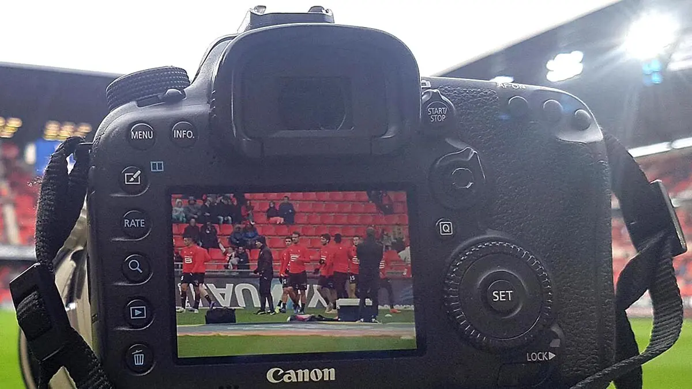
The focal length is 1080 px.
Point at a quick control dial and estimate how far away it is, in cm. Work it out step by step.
Location: (498, 295)
Edges: (458, 251), (534, 336)
Apparent size = sqrt((534 - 458)**2 + (336 - 251)**2) = 114 px
True size ~ 3.0 cm
Depth = focal length * true size / apparent size = 1080 * 3.0 / 114 = 28.4 cm
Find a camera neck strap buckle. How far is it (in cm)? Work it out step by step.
Location: (40, 312)
Edges: (29, 267), (52, 355)
Apparent size = sqrt((52 - 29)**2 + (355 - 267)**2) = 91 px
True size ~ 2.3 cm
Depth = focal length * true size / apparent size = 1080 * 2.3 / 91 = 27.3 cm
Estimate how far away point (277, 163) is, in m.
0.281
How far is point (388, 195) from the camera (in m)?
0.285
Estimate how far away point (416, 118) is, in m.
0.284
